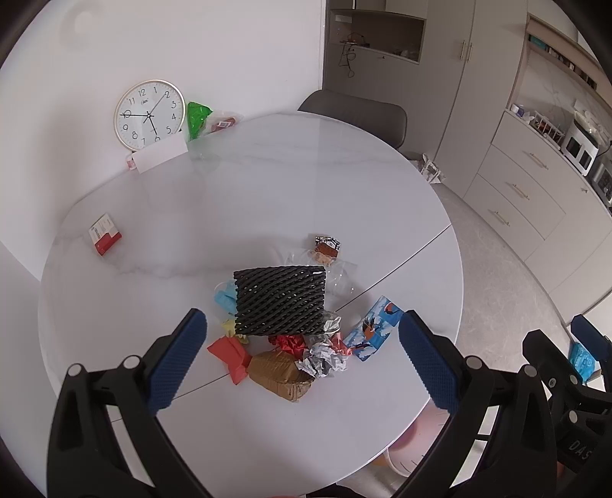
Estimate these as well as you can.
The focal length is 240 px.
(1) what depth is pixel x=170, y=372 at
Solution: I'd estimate 7.1 centimeters.
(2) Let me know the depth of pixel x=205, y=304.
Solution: Maybe 38.3 centimeters.
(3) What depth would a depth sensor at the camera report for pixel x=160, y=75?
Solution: It's about 49.2 centimeters away.
